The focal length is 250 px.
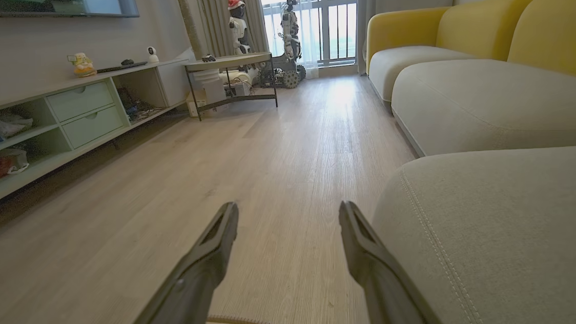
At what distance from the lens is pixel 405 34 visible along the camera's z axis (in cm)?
261.5

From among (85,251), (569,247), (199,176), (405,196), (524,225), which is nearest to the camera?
(569,247)

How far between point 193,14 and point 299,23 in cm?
143.5

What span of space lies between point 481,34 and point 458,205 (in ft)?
6.266

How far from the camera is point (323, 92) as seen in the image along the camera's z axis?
2.823m

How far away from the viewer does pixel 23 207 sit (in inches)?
50.15

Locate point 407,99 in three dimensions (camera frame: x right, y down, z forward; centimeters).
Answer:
(59.7, -31.1, 127.6)

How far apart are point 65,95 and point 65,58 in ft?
2.338

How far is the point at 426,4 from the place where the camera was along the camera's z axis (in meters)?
3.073

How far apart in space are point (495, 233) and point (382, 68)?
6.238 ft

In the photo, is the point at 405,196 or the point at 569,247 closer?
the point at 569,247

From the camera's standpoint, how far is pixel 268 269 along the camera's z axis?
2.389ft

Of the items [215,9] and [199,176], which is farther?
[215,9]

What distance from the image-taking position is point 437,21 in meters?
2.478

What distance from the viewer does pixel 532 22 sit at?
123.4 centimetres

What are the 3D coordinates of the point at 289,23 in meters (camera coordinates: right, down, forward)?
(0.014, -1.744, 3.229)

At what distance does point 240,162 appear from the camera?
142.9cm

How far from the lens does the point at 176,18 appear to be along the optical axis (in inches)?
119.53

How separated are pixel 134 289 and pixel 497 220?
870mm

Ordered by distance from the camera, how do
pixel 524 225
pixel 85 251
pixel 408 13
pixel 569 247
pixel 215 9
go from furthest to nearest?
pixel 215 9 → pixel 408 13 → pixel 85 251 → pixel 524 225 → pixel 569 247

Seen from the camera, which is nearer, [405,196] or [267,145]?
[405,196]

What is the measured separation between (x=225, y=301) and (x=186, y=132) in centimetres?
170.6

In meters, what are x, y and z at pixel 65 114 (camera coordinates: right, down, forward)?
(-1.225, -0.264, 1.363)
